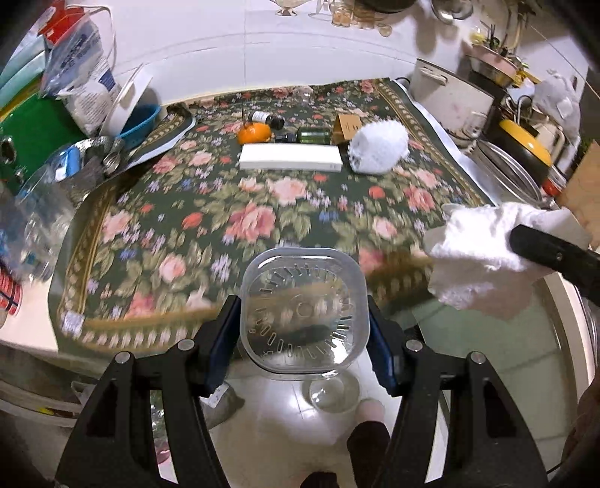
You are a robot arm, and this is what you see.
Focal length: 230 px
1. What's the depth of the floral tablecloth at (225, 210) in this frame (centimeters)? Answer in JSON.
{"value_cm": 26.2}
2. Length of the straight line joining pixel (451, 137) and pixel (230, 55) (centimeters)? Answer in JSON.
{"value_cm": 55.0}
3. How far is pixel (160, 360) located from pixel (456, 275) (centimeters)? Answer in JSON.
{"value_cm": 15.3}
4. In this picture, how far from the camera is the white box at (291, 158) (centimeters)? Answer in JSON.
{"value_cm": 30.8}
